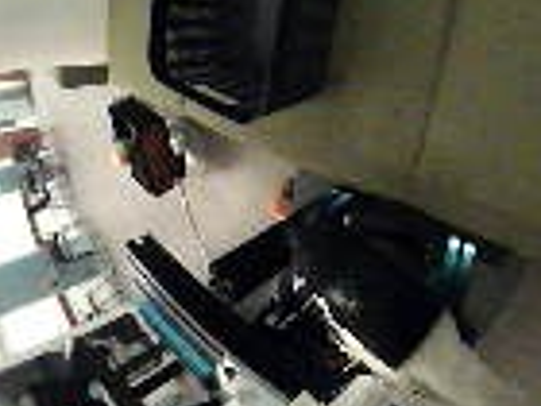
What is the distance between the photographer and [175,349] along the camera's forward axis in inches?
17.91

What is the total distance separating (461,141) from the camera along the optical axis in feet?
1.05

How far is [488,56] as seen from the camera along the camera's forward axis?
25.3cm

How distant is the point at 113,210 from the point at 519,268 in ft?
11.39

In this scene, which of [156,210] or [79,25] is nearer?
[79,25]

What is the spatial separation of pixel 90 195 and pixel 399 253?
14.007 feet

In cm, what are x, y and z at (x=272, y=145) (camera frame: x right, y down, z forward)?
(0.3, -10.8, 54.0)

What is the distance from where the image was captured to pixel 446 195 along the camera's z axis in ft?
1.19

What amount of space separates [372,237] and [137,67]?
83.3 centimetres

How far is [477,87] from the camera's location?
279 millimetres

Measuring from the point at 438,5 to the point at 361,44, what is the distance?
0.12 m

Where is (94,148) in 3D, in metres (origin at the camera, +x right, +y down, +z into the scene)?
(-2.030, -0.531, 3.022)

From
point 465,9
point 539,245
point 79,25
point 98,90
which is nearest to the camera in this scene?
point 465,9

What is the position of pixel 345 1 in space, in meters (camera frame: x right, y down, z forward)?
(0.105, -0.284, 0.337)

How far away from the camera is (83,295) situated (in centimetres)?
451.7

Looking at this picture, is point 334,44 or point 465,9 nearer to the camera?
point 465,9

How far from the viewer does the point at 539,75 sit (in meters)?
0.22

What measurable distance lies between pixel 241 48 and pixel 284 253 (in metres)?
0.37

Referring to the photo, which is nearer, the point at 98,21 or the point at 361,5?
the point at 361,5

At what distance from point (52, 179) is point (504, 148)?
657.6 centimetres

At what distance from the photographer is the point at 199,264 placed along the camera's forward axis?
6.584ft

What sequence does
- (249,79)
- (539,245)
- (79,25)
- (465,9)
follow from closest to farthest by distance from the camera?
(465,9) < (539,245) < (249,79) < (79,25)

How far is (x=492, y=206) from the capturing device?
0.32 meters
